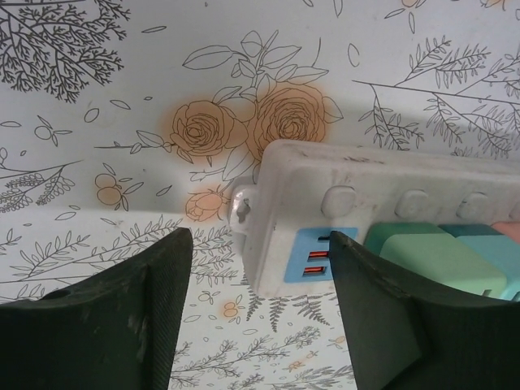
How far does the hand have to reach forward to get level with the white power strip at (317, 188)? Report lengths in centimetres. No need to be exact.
Estimated 1 centimetre.
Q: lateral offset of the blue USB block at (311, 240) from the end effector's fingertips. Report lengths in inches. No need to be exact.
It's 1 inch to the right.
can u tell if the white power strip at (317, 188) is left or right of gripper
Going by the photo, right.
